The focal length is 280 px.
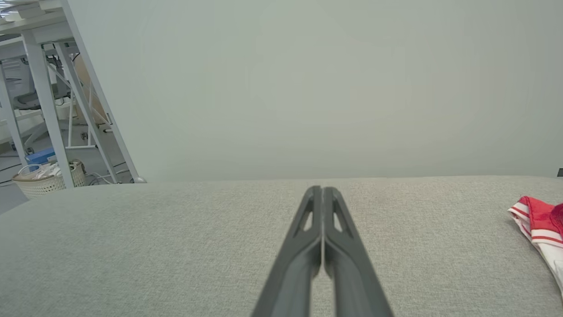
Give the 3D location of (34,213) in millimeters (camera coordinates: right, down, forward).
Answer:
(-459, 103, 552)

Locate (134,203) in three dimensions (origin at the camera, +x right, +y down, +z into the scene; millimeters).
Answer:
(-255, 79, 512)

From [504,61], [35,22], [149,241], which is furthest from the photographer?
[35,22]

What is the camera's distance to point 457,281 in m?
0.25

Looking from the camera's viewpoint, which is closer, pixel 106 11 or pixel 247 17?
pixel 247 17

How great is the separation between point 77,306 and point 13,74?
8.263 feet

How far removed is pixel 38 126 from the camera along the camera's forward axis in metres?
2.76

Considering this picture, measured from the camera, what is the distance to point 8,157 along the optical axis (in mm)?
2639

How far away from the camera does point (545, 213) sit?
276 millimetres

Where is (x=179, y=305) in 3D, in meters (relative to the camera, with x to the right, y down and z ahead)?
(-0.100, 0.145, 0.281)

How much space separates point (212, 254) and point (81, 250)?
19.5cm

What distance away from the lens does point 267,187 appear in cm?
50.2

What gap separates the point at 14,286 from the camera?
1.159 ft

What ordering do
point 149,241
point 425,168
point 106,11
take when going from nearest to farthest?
1. point 149,241
2. point 425,168
3. point 106,11

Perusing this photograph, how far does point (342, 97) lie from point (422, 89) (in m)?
0.17

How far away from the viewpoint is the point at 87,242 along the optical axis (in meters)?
0.41

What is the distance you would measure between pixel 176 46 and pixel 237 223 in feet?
1.69

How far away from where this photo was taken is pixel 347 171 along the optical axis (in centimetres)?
69.5

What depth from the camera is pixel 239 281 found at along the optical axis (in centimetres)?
29.5

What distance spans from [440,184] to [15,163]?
3131mm

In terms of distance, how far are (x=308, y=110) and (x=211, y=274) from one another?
1.477 ft

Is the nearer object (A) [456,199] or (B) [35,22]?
(A) [456,199]
